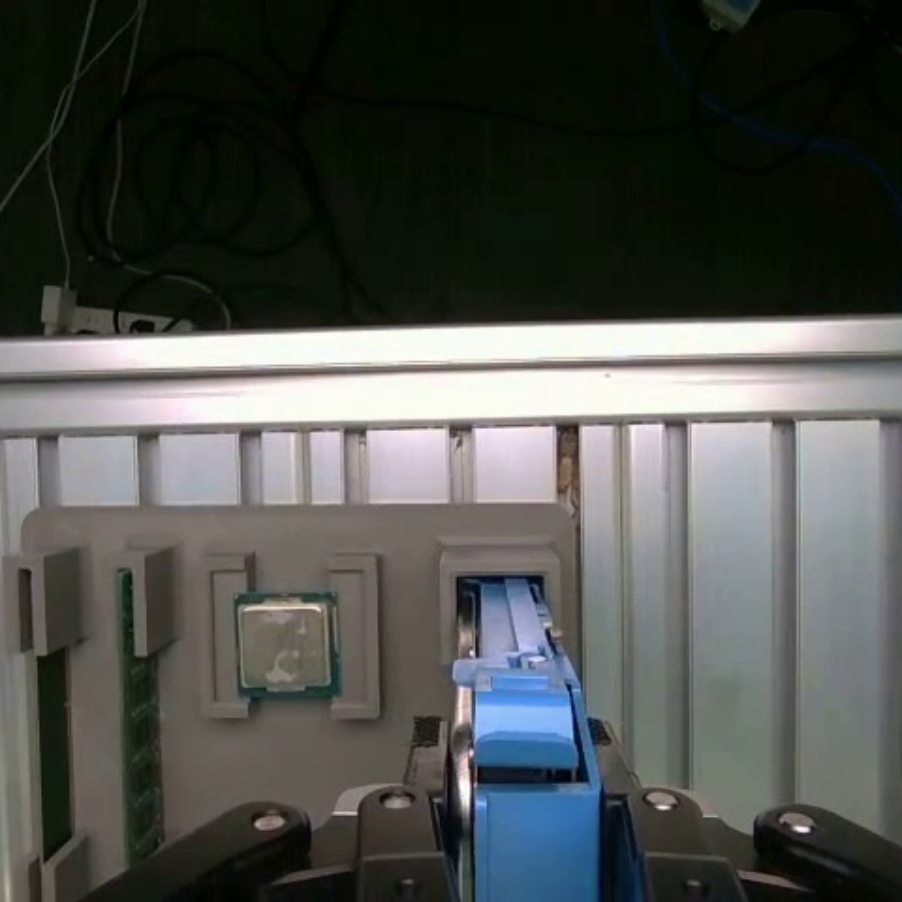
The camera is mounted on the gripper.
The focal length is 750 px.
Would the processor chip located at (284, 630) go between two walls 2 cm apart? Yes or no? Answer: no
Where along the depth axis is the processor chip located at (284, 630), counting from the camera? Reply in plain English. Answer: Roughly 26.2 cm from the viewpoint.
